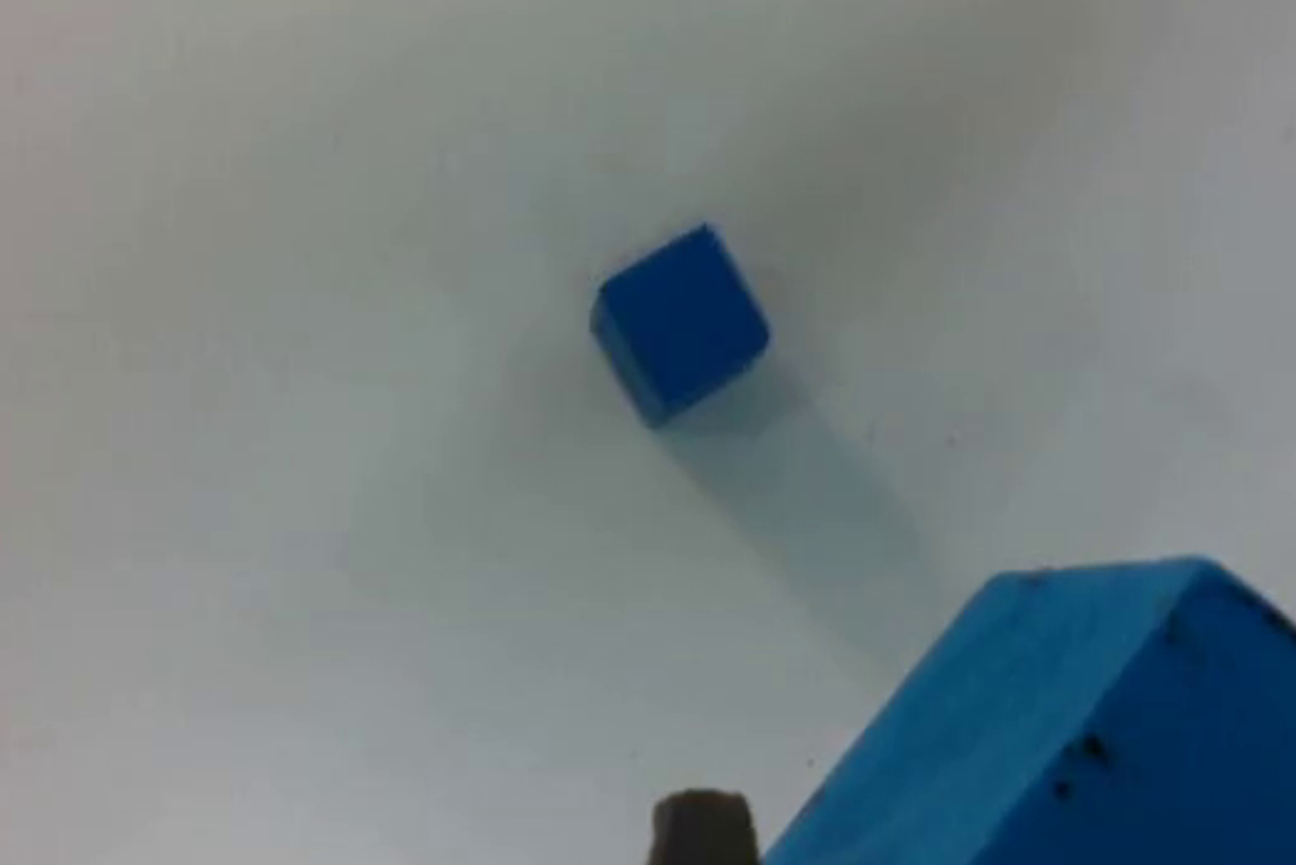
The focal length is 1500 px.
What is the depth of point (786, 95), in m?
0.37
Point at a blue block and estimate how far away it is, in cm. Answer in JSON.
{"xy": [680, 325], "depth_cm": 32.7}
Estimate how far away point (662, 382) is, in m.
0.33
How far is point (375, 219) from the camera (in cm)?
35.2
